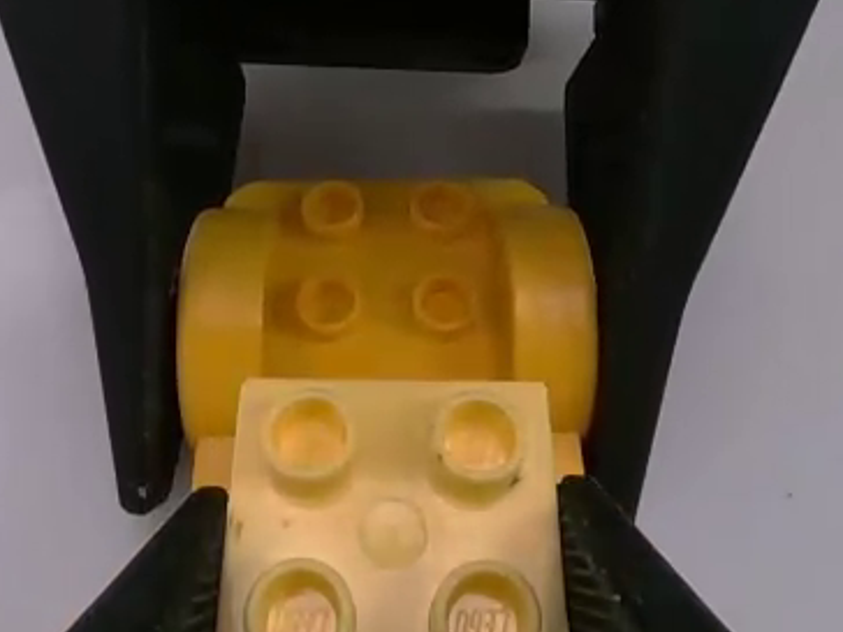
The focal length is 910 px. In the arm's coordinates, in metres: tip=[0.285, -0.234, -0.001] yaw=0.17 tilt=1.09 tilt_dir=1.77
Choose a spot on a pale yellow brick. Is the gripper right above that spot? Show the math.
Pale yellow brick: pixel (394, 568)
Spot straight below the gripper: (399, 533)
Offset right in the image ~ 0.000 m
Offset up in the image ~ -0.005 m
Image right, in the arm's axes = (cos(yaw), sin(yaw)) = (cos(0.17), sin(0.17)) = (0.986, 0.169)
Image up, in the arm's axes = (-sin(yaw), cos(yaw)) = (-0.169, 0.986)
Move = offset right * image right + offset up * image up = 0.000 * (0.986, 0.169) + (-0.005) * (-0.169, 0.986) = (0.001, -0.005) m
Target = tip + move = (0.285, -0.234) + (0.001, -0.005) = (0.286, -0.239) m
Length of the move = sqrt(0.001**2 + (-0.005)**2) = 0.005 m
Lined up (within 0.02 m)? 0.005 < 0.02, so yes
